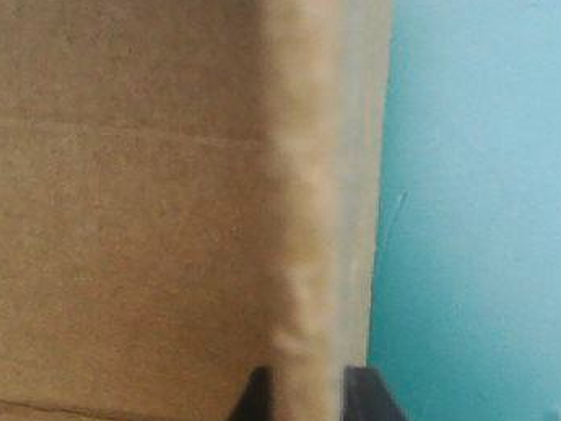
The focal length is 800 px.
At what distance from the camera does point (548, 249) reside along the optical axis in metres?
0.204

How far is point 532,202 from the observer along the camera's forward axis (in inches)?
8.06

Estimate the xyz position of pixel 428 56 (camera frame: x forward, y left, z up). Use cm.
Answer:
(21.1, -3.9, 4.1)

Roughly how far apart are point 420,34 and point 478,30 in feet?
0.050

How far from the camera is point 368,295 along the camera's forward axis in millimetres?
208

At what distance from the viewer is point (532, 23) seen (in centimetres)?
20.7

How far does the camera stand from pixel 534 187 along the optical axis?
20.5 centimetres

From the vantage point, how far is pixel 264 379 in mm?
112

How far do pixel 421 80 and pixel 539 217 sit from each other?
0.047 m

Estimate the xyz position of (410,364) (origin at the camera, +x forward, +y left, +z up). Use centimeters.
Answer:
(20.8, -3.4, -4.0)

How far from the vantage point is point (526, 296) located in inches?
8.03

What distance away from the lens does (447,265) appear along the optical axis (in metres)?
0.207

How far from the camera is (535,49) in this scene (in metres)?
0.207

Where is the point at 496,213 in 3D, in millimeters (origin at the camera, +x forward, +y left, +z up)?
(206, -56, -1)
